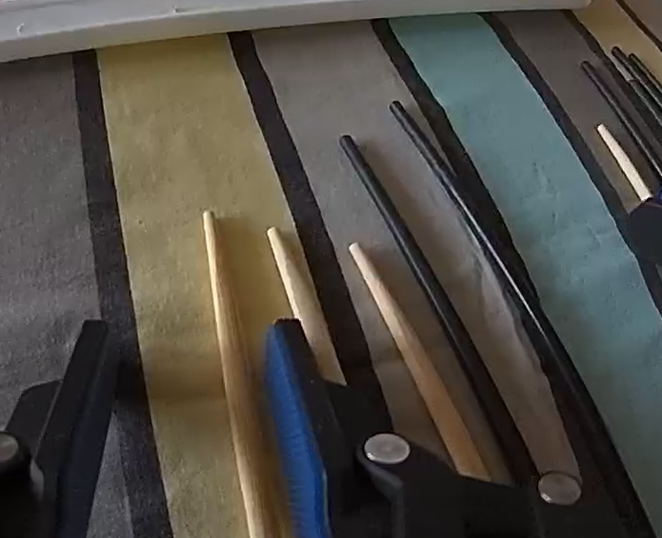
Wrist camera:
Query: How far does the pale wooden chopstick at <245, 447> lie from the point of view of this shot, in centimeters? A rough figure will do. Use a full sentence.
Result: Seen from the camera, the pale wooden chopstick at <245, 447> lies at a depth of 12 cm.
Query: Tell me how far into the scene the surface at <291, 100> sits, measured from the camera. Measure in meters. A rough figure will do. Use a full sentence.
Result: Relative to the camera, the surface at <291, 100> sits at a depth of 0.17 m.
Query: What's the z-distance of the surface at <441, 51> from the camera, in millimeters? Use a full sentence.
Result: The distance from the camera to the surface at <441, 51> is 196 mm.
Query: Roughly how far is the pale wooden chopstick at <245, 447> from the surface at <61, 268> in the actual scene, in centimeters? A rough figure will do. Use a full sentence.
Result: The estimated distance from the surface at <61, 268> to the pale wooden chopstick at <245, 447> is 6 cm.
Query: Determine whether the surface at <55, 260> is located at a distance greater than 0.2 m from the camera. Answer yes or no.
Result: No
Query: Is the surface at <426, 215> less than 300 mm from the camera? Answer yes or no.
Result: Yes
